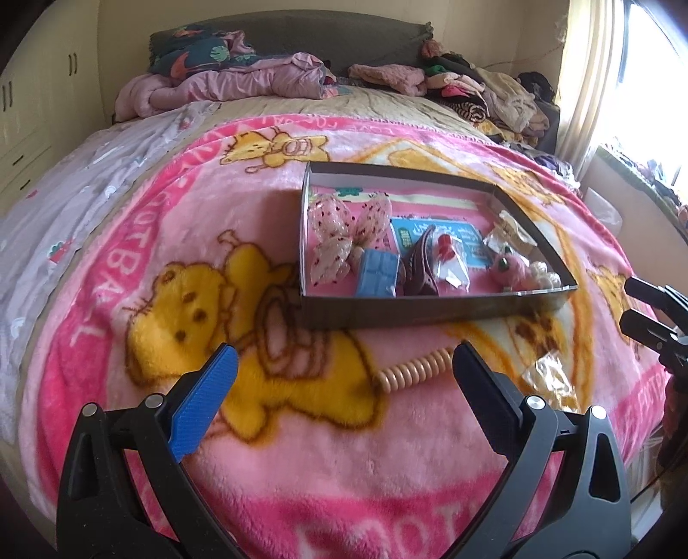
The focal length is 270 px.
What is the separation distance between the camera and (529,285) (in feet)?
0.767

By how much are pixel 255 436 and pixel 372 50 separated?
208.6cm

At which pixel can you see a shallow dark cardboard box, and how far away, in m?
(430, 311), 0.196 m

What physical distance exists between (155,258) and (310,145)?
0.358m

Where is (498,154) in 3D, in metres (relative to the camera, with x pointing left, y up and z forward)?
(-0.458, 0.355, 0.631)

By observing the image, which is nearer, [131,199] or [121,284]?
[121,284]

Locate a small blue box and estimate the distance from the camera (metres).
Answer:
[379, 273], 0.204 metres

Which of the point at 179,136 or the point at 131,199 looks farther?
the point at 179,136

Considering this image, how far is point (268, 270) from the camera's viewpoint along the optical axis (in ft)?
0.771

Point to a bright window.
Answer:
(645, 86)

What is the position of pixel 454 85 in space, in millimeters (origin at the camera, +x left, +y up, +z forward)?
(-673, 1148, 1209)

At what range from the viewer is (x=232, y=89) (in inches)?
36.39

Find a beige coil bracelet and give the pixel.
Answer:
[415, 369]

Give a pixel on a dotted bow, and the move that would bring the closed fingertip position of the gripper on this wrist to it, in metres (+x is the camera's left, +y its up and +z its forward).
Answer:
[344, 232], offset (-0.001, 0.074, 0.112)

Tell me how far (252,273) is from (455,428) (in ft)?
0.690

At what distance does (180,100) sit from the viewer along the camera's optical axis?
2.834 feet

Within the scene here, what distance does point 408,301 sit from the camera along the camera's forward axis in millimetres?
181

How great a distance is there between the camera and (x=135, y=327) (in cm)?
15.9

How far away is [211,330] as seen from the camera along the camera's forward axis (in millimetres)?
182

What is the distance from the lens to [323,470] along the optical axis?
132 millimetres

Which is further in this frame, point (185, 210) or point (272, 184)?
point (272, 184)

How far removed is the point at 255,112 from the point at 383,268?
84.6 cm
